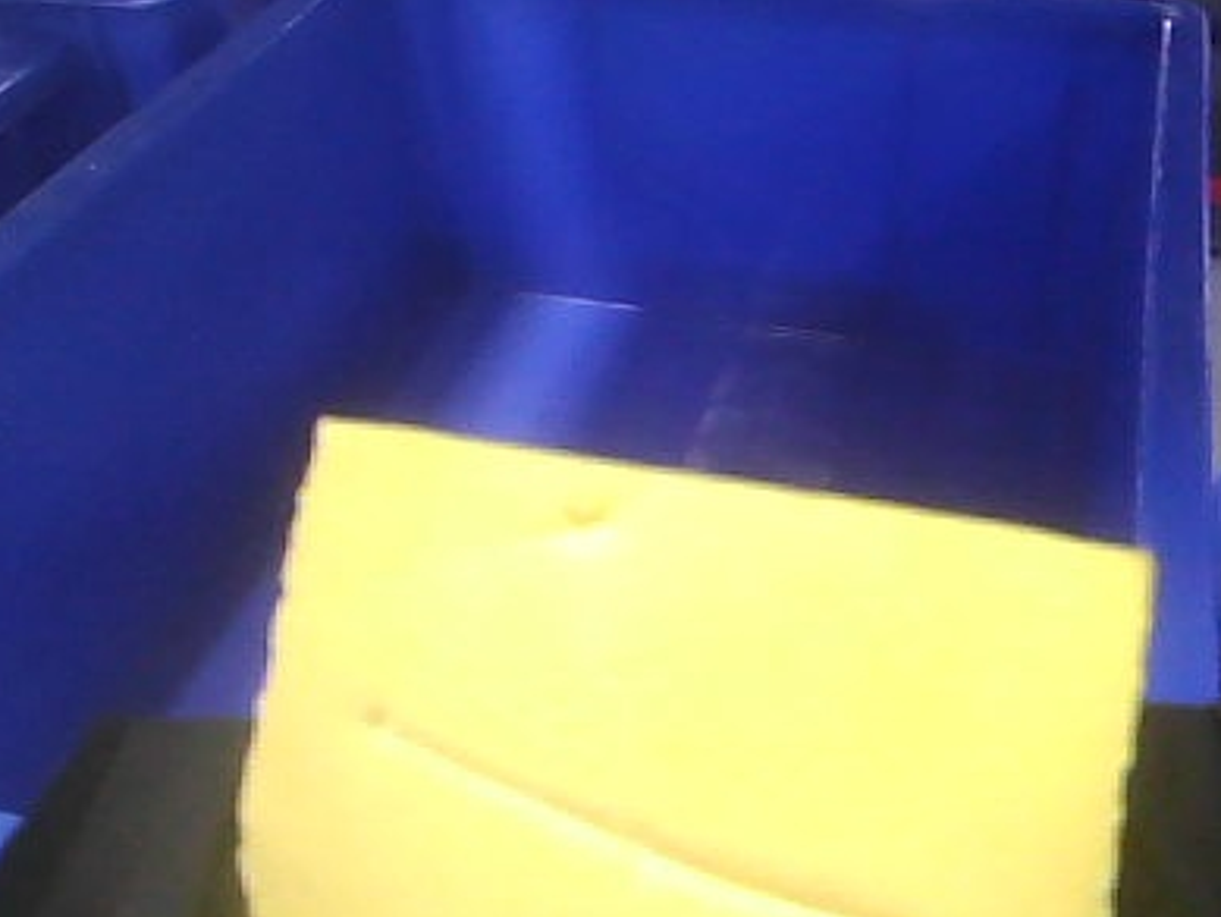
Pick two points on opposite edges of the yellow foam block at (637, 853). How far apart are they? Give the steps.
Actual size ≈ 4.9 cm
Opposite edges: (243, 803), (1105, 914)
Apparent size = √((1105 - 243)² + (914 - 803)²) = 869 px
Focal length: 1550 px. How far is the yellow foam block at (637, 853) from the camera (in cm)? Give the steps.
Distance from the camera = focal length · actual size / apparent size = 1550 · 4.9 / 869 = 8.7 cm
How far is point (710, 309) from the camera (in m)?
0.719
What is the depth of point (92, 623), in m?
0.513
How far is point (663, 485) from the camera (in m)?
0.091
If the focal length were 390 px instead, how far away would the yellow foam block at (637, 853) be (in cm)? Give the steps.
Distance from the camera = focal length · actual size / apparent size = 390 · 4.9 / 869 = 2.2 cm
